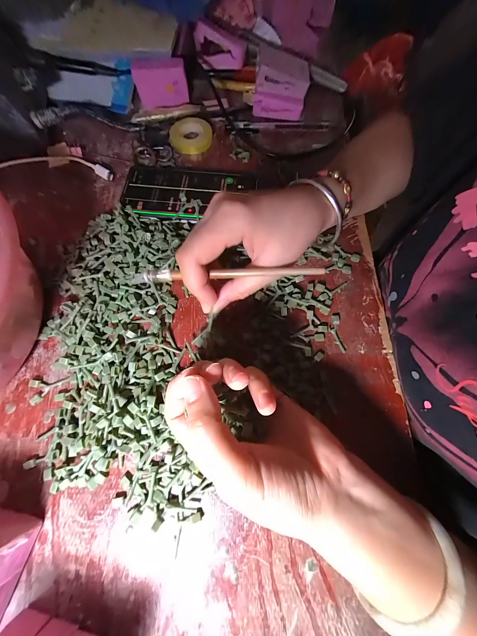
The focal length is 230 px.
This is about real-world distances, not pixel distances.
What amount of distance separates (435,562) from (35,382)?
1.062ft

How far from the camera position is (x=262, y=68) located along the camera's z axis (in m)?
0.292

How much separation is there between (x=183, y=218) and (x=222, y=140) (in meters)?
0.151

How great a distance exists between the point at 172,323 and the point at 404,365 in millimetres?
212

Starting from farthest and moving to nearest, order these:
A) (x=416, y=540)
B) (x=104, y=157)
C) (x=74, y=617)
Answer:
(x=104, y=157)
(x=74, y=617)
(x=416, y=540)

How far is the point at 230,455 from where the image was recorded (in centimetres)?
11.2

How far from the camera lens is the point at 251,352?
0.725 ft

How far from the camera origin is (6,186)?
0.288m

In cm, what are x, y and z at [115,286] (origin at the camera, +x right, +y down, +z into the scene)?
(-12.8, -3.3, 23.5)

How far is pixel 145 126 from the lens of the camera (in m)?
0.320

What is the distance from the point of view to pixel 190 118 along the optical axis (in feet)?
1.043

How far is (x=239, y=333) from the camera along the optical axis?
0.228 metres

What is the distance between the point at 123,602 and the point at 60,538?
0.068 meters

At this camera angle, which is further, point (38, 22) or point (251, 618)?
point (38, 22)

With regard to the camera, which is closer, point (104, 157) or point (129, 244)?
point (129, 244)

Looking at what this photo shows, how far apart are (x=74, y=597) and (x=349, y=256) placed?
0.387 m

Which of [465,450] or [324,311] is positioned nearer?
[465,450]

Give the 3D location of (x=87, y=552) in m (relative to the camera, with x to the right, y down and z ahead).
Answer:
(-0.119, 0.185, 0.177)

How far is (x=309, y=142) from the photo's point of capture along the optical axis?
0.320 metres

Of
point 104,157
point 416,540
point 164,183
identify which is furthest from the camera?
point 104,157

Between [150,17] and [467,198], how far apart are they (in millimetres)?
447

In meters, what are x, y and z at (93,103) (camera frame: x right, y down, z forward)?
(-0.213, -0.317, 0.332)

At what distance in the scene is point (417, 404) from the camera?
170 mm
